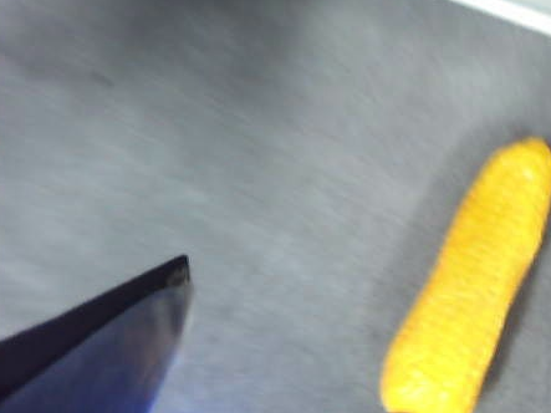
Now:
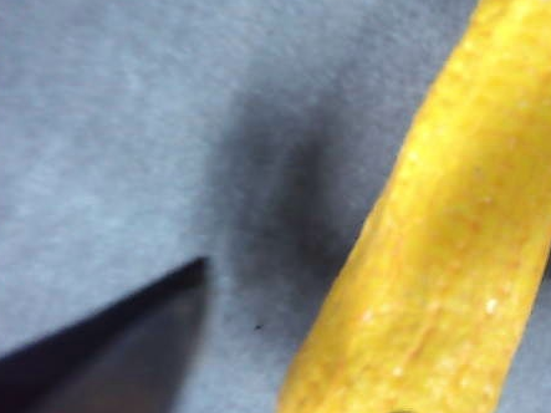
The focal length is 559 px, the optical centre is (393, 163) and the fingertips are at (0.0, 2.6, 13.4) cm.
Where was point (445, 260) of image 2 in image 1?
[464, 275]
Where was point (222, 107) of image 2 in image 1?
[359, 234]
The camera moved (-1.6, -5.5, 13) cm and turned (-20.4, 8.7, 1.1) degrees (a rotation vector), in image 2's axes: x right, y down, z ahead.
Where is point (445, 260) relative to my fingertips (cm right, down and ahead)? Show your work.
In image 1: (464, 275)
Lens distortion: small
With the camera's turn undone = (464, 275) rotated by (20.4, -8.7, -1.1) degrees = (378, 73)
Disparity in y = 73 - 260 = -187 px
Pixels from centre = 73 - 163 = -90 px
Depth = (focal length * move down - pixels from centre * move ahead) / disparity = (559 * (-5.5) - (-90) * 13) / (-187) = (-3074.5 - (-1170)) / (-187) = -1904.5 / (-187) = 10.2 cm
Right of the camera = (x - centre x) * depth / focal length = (445 - 393) * 10.2 / 559 = 0.9 cm
Down from the camera = (y - centre y) * depth / focal length = (260 - 163) * 10.2 / 559 = 1.8 cm
From the fingertips = (right, down, depth) - fingertips = (0.9, 1.8, 10.2) - (0.0, 2.6, 13.4) = (0.9, -0.8, -3.2) cm
Between the fingers? no
